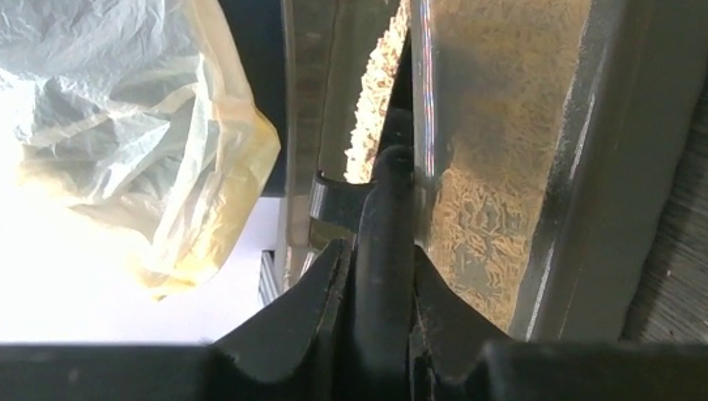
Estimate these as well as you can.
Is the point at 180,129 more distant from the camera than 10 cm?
yes
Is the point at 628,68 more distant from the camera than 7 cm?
yes
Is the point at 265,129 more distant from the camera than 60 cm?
no
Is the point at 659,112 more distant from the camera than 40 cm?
no
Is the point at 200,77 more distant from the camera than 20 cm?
yes
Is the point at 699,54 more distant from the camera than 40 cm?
no
